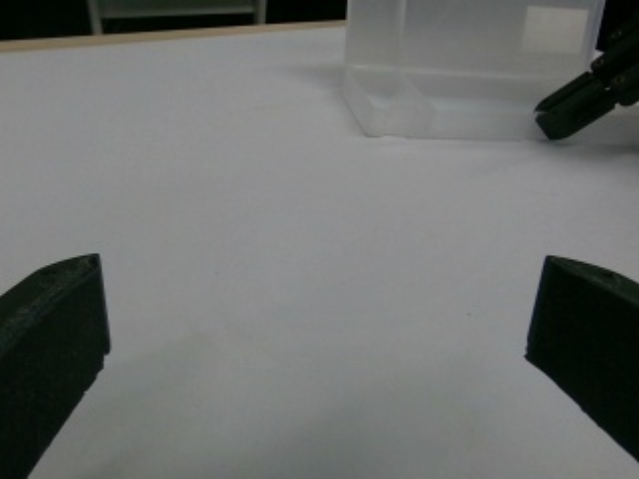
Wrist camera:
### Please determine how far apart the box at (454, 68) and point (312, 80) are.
11.9 centimetres.

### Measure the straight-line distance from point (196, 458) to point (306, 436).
3.5 centimetres.

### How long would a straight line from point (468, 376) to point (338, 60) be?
33.6 centimetres.

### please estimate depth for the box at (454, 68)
37.5 centimetres.

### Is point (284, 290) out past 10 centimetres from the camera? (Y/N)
Y.

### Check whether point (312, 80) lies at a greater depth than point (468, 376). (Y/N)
Y.

